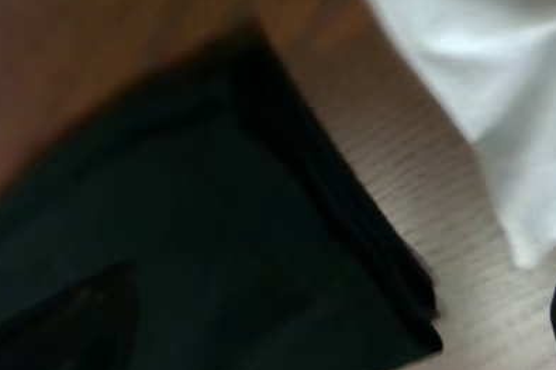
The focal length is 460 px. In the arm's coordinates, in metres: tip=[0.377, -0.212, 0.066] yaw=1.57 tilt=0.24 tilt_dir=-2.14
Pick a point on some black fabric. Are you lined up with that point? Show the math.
Black fabric: pixel (199, 190)
Going straight down, the gripper lands at: (390, 168)
Error right in the picture ≈ -0.079 m
Error up in the picture ≈ -0.018 m
Picture right, in the arm's axes = (cos(yaw), sin(yaw)) = (cos(1.57), sin(1.57)) = (0.001, 1.000)
Picture up, in the arm's axes = (-sin(yaw), cos(yaw)) = (-1.000, 0.001)
Move = error right × picture right + error up × picture up = -0.079 × (0.001, 1.000) + (-0.018) × (-1.000, 0.001) = (0.018, -0.079) m
New position = tip + move = (0.377, -0.212) + (0.018, -0.079) = (0.395, -0.291) m
Length of the move = √(0.018² + (-0.079)²) = 0.081 m
Lined up (within 0.02 m)? 0.081 ≥ 0.02, so no
